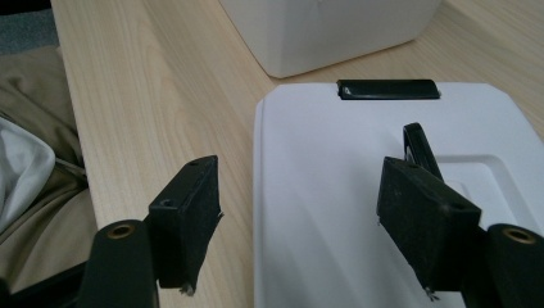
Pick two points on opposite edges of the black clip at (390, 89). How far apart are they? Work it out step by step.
Real size: about 6.7 cm
Edges: (339, 89), (438, 89)
Apparent size = 438 - 339 = 99 px
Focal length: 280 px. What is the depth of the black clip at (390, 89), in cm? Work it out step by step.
Depth = focal length * real size / apparent size = 280 * 6.7 / 99 = 18.9 cm
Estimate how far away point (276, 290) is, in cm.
12.3
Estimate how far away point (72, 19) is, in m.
0.254
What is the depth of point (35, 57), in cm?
34.6
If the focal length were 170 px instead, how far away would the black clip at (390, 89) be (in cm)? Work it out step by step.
Depth = focal length * real size / apparent size = 170 * 6.7 / 99 = 11.5 cm
